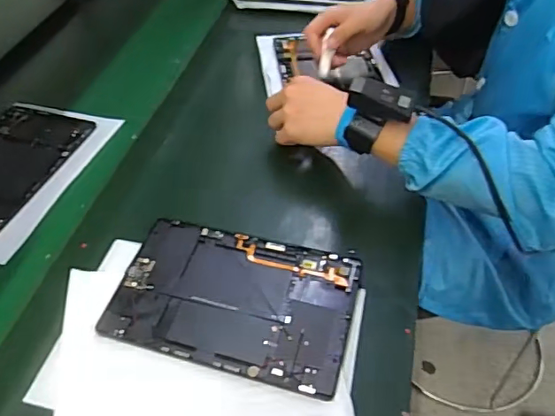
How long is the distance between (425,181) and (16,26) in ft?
4.338

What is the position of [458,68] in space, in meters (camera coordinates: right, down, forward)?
(0.283, -0.220, 0.839)

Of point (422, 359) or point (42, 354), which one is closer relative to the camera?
point (42, 354)

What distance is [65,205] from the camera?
2.054ft

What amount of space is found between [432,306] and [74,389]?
555 millimetres

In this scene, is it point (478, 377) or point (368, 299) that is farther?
point (478, 377)

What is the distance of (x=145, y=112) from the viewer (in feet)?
2.480

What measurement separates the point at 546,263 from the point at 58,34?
0.953 metres

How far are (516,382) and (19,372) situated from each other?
1169mm

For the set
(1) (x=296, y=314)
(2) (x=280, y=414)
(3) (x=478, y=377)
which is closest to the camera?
(2) (x=280, y=414)

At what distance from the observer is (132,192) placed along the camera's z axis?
63.8cm

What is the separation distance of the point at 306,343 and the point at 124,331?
176 millimetres

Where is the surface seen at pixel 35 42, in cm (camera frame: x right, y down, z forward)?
(-47.1, -32.0, 96.7)

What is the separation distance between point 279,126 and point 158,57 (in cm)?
34.4

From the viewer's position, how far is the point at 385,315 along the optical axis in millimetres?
510

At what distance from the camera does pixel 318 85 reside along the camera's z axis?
0.634 metres

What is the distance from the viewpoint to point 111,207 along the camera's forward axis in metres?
0.620

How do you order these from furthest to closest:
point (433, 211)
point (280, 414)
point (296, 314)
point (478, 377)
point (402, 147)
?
point (478, 377)
point (433, 211)
point (402, 147)
point (296, 314)
point (280, 414)

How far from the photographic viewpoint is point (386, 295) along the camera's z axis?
0.521 meters

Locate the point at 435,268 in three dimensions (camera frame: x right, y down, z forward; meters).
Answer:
(0.236, 0.092, 0.786)

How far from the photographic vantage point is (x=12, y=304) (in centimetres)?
52.1

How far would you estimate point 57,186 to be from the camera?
648 millimetres

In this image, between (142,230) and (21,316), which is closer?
(21,316)
